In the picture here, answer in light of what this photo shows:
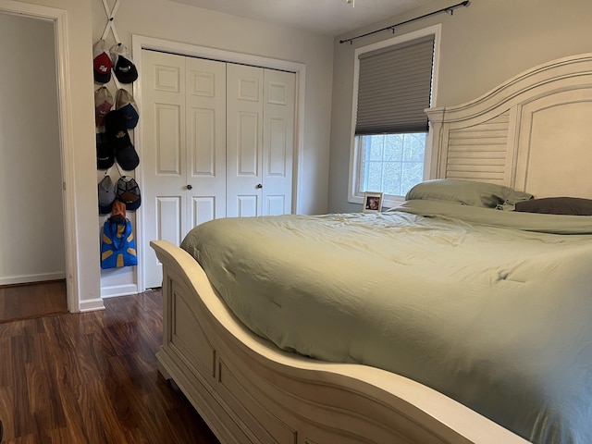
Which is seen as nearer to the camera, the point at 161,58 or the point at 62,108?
the point at 62,108

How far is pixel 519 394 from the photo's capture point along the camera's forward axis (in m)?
0.74

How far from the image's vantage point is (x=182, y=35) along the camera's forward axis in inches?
142

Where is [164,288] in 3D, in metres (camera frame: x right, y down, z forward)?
(-0.71, 0.36, 2.24)

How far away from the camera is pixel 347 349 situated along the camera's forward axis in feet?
3.55

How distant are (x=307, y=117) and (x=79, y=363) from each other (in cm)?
309

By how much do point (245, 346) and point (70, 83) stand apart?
8.36 feet

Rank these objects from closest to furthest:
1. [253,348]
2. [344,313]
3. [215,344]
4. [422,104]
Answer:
[344,313]
[253,348]
[215,344]
[422,104]

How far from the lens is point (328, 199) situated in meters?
4.68

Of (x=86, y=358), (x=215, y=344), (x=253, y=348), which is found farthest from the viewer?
(x=86, y=358)

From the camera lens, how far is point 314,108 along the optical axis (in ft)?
14.5

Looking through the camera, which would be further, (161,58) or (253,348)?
(161,58)

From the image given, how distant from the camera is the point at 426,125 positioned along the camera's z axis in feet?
11.4

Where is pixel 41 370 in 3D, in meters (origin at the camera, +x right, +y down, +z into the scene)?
(-1.39, 0.81, 2.28)

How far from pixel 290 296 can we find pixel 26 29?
3813mm

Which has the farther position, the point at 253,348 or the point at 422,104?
the point at 422,104

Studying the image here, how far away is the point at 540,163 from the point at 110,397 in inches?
110

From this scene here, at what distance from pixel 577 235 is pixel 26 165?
421 centimetres

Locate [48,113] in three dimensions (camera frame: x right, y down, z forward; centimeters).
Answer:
(-226, -99, 381)

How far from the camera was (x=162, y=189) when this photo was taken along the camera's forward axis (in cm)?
371

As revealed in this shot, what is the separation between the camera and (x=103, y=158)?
330 cm

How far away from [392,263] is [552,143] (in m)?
1.89

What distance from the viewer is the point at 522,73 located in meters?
2.69
